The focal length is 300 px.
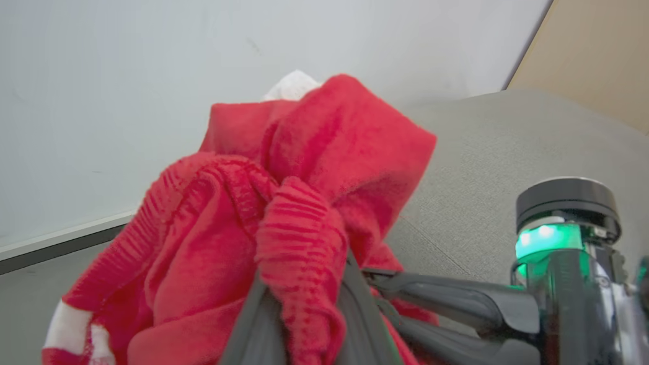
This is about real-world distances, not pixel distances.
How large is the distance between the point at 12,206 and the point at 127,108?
0.955 ft

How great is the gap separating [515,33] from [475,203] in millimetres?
1334

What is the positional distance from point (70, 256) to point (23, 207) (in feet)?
0.540

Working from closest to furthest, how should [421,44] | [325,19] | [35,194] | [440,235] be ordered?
[440,235] → [35,194] → [325,19] → [421,44]

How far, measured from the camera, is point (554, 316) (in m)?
0.118

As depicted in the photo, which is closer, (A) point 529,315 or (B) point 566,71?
(A) point 529,315

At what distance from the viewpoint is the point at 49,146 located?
0.513m

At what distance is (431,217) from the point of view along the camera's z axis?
46.7 centimetres

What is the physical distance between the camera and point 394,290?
12.7 centimetres

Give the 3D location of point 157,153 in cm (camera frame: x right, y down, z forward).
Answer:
(-37.7, -6.5, 65.8)

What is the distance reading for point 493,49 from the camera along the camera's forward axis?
138.0 centimetres

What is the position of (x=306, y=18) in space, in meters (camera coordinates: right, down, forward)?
(-0.042, -0.384, 0.719)

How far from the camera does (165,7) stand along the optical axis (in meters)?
0.523

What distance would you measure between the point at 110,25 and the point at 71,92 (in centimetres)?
13.5

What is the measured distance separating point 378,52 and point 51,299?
102.9cm

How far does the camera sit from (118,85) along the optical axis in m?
0.539

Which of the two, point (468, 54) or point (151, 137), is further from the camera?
point (468, 54)

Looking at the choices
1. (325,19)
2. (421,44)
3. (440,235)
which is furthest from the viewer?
(421,44)

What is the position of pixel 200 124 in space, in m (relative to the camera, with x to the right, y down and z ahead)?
(-0.288, -0.135, 0.689)

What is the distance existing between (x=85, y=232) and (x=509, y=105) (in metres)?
1.109

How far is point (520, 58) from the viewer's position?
1617 mm

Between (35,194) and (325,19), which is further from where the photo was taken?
(325,19)

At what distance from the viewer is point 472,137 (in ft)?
2.103
